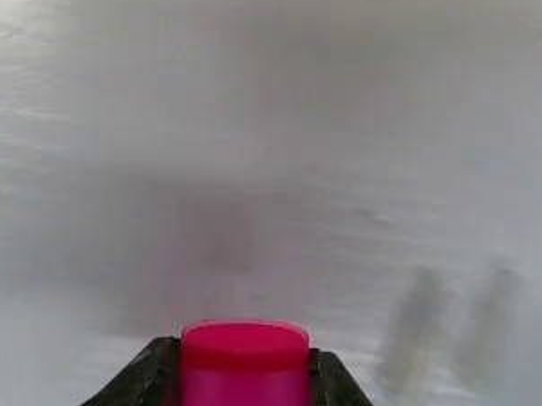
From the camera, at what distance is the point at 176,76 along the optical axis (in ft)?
0.52

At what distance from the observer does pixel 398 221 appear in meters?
0.18

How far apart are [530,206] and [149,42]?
102 millimetres

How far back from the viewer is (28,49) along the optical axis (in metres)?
0.15

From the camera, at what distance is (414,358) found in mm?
187

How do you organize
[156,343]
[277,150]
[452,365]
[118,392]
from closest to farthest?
[118,392], [156,343], [277,150], [452,365]

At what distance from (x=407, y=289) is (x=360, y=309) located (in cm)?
1.3

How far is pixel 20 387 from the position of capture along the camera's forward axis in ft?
0.55

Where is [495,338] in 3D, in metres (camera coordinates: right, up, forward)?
(0.061, -0.037, 0.190)

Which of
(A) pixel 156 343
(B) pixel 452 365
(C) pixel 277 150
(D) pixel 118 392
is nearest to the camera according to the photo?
(D) pixel 118 392

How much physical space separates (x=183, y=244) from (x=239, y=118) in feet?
0.10

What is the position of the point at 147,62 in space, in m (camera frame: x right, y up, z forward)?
(-0.027, 0.030, 0.157)

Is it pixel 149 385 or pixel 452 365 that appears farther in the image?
pixel 452 365

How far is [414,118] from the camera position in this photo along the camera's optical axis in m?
0.17

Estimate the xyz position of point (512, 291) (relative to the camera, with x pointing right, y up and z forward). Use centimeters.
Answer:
(6.4, -2.4, 18.7)

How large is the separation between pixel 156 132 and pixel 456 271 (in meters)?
0.08

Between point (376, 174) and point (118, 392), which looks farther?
point (376, 174)

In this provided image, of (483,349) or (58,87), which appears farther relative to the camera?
(483,349)

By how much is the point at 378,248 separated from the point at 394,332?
0.02 metres

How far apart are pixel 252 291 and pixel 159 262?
2.4cm

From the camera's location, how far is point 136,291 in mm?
168

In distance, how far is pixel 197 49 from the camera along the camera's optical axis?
0.16 metres

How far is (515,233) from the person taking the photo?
7.21 inches
